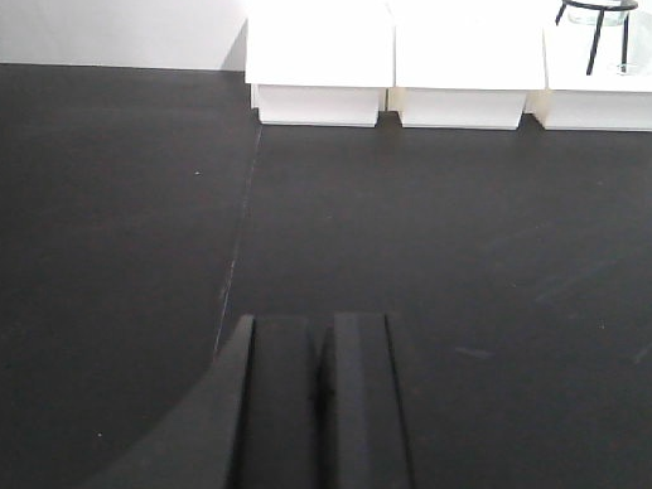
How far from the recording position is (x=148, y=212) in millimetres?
487

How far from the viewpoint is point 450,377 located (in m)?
0.346

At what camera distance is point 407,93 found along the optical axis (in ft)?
2.120

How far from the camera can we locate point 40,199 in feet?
1.632

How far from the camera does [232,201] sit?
20.08 inches

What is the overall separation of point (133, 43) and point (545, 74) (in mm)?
519

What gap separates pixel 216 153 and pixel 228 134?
51 mm

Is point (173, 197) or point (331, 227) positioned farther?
point (173, 197)

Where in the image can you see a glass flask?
[598, 1]

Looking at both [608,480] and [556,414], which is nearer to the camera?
[608,480]

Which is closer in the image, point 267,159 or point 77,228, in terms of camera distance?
point 77,228

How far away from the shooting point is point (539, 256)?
455 millimetres

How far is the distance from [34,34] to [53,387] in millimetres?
629

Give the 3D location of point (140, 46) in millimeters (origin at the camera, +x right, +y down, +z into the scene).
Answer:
(-247, -264, 807)

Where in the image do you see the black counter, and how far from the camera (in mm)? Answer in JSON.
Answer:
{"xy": [497, 280], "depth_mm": 427}

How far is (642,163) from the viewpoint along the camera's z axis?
0.605m

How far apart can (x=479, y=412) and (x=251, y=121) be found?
0.438 metres

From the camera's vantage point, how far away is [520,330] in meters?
0.383

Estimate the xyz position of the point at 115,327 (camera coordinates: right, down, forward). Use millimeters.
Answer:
(-124, 48, 370)
